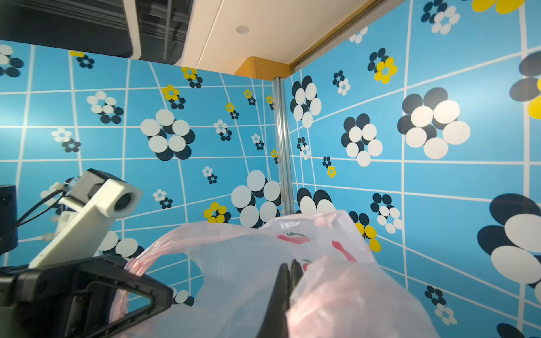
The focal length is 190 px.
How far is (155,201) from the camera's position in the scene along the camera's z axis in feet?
1.948

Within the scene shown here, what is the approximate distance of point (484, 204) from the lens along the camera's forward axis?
1.023 ft

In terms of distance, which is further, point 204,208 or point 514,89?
point 204,208

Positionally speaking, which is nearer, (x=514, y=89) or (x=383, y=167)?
(x=514, y=89)

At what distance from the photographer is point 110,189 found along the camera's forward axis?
209 mm

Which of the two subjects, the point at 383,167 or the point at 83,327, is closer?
the point at 83,327

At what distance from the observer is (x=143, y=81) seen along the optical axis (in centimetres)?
57.5

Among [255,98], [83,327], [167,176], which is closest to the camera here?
[83,327]

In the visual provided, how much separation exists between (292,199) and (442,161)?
52.2 centimetres

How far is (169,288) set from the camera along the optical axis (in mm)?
201

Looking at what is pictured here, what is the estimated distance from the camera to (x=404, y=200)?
1.411 ft

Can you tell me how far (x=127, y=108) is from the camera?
1.834 ft

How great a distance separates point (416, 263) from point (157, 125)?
2.486 feet

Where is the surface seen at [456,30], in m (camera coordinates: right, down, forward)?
(0.347, -0.245, 0.322)

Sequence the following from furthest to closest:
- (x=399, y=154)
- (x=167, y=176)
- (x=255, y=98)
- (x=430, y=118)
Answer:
(x=255, y=98) > (x=167, y=176) > (x=399, y=154) > (x=430, y=118)

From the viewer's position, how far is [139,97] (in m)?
0.571

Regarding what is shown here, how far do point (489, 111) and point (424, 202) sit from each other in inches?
7.67

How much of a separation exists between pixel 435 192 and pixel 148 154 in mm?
727

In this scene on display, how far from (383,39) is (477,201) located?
0.386 meters

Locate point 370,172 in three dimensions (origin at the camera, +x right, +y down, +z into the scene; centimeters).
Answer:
(27.1, 0.8, 49.8)

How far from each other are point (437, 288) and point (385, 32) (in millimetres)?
559

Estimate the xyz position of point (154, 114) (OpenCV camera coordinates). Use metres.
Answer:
(-0.333, -0.150, 0.588)

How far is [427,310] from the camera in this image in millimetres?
409
